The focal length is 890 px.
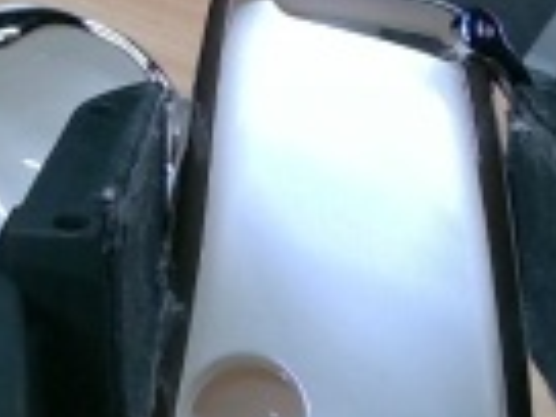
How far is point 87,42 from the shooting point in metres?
0.359

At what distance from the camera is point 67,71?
0.372 meters

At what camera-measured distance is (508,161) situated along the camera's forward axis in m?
0.107

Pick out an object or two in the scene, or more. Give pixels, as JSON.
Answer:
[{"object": "ladle", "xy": [341, 292]}]

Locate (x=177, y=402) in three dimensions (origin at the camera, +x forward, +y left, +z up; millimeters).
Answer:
(88, 10, -19)

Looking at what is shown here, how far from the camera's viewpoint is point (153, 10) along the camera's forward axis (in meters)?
0.565

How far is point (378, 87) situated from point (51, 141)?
31.1 centimetres

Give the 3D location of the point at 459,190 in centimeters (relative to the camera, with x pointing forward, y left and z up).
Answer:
(10.0, -2.0, 0.2)

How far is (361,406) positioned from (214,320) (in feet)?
0.055

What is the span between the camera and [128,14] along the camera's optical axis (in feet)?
1.839

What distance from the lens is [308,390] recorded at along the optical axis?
0.089 m

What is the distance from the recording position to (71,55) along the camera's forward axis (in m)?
0.364

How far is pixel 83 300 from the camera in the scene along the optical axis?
2.93 inches
